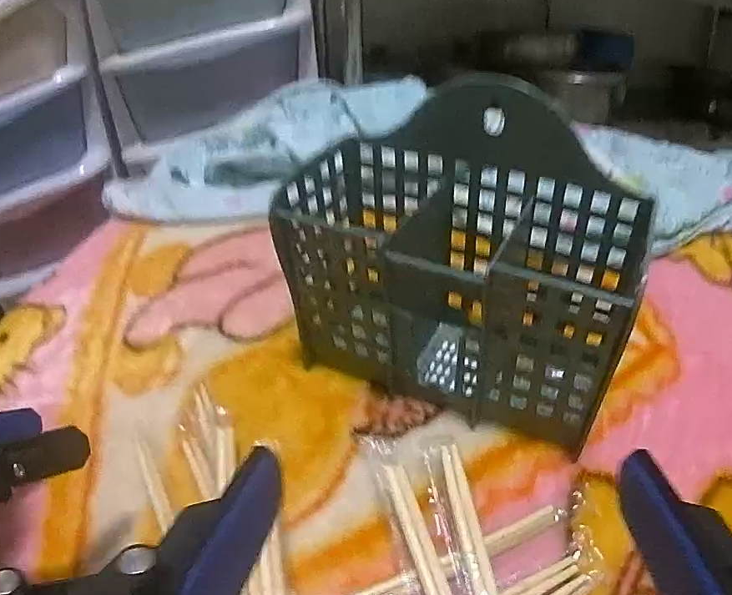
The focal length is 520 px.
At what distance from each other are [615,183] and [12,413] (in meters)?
0.343

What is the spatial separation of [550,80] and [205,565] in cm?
94.1

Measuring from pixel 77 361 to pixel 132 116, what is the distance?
573 millimetres

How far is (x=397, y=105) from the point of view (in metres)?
0.550

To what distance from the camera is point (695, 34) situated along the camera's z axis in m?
1.147

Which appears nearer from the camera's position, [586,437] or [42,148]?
[586,437]

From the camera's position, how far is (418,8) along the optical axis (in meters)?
1.017

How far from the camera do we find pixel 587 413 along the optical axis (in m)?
0.227

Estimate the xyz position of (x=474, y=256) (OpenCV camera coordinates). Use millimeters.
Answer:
(63, -24, 293)

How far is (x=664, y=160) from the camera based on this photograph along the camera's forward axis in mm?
502

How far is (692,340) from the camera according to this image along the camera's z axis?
11.73 inches

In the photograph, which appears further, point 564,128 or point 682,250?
point 682,250

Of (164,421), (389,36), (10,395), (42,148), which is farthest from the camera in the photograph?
(389,36)

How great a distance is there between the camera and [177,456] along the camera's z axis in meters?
0.271

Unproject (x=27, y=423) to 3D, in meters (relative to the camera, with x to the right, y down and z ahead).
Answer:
(-0.197, 0.066, 0.239)

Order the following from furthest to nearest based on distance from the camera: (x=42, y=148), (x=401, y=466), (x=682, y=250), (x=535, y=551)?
(x=42, y=148) → (x=682, y=250) → (x=401, y=466) → (x=535, y=551)

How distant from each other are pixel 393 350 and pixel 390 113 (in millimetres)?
354

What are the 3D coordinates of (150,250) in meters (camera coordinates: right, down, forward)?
(-0.200, -0.044, 0.444)

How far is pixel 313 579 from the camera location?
21.1 centimetres

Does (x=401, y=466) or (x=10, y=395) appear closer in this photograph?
(x=401, y=466)

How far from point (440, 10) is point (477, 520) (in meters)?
1.113

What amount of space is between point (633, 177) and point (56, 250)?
0.919 m

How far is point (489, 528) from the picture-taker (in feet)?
0.726
